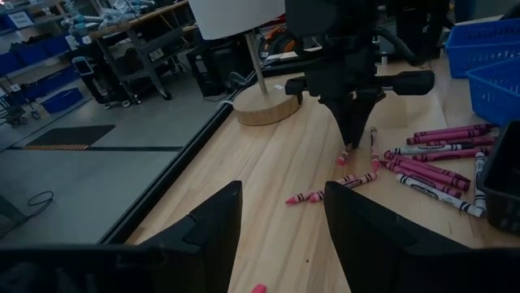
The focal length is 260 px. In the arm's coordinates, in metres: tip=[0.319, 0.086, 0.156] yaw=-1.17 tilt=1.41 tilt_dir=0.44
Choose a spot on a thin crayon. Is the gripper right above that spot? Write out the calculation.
Thin crayon: pixel (463, 206)
Spot straight below the gripper: below the picture
Offset right in the picture ≈ 0.149 m
Offset up in the picture ≈ 0.103 m
Picture right, in the arm's axes = (cos(yaw), sin(yaw)) = (cos(-1.17), sin(-1.17)) = (0.390, -0.921)
Picture up, in the arm's axes = (-sin(yaw), cos(yaw)) = (0.921, 0.390)
Move = offset right × picture right + offset up × picture up = 0.149 × (0.390, -0.921) + 0.103 × (0.921, 0.390) = (0.153, -0.097) m
Target = tip + move = (0.319, 0.086) + (0.153, -0.097) = (0.472, -0.011) m
Distance to move = √(0.153² + (-0.097)²) = 0.181 m
Lined up (within 0.02 m)? 0.181 ≥ 0.02, so no
